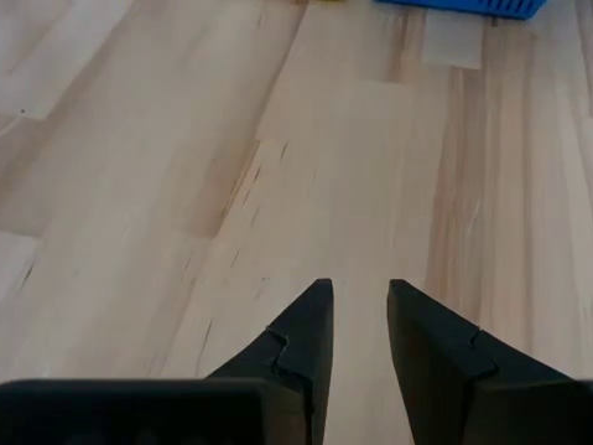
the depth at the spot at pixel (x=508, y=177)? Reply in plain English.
In camera coordinates, the spot at pixel (x=508, y=177) has a depth of 22.2 centimetres.

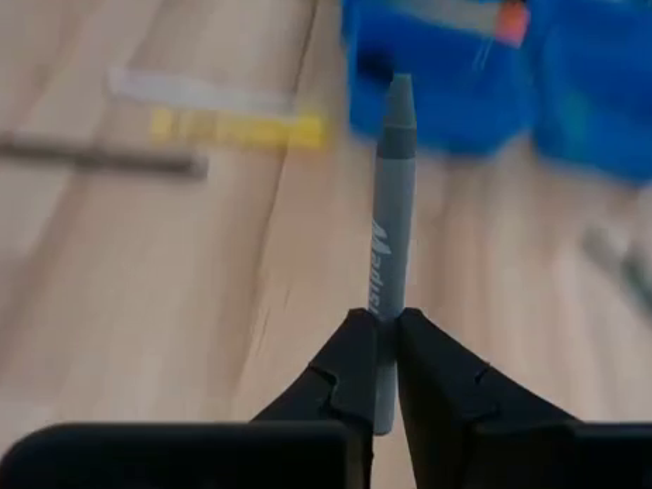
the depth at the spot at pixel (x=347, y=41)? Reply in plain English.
In camera coordinates, the spot at pixel (x=347, y=41) has a depth of 42.6 centimetres.

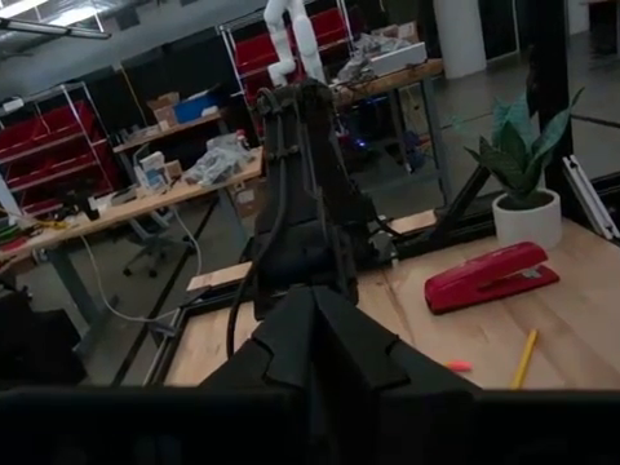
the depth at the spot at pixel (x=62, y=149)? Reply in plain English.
In camera coordinates, the spot at pixel (x=62, y=149) has a depth of 421.8 centimetres.

